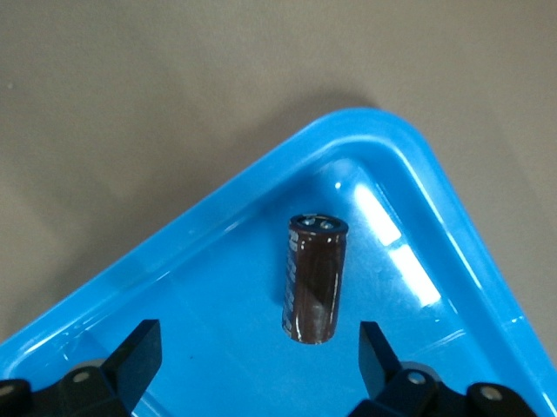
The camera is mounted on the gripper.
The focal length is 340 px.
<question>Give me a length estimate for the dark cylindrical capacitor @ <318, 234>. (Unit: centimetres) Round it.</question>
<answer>Around 6 cm, longest side.</answer>
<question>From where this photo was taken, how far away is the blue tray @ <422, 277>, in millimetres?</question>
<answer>Somewhere near 191 mm.</answer>
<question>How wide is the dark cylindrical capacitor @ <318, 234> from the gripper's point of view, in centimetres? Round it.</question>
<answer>Probably around 3 cm.</answer>
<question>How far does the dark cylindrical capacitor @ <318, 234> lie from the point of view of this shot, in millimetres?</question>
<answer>It's about 152 mm away.</answer>
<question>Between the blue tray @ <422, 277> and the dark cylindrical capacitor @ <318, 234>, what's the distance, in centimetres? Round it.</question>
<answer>About 8 cm apart.</answer>
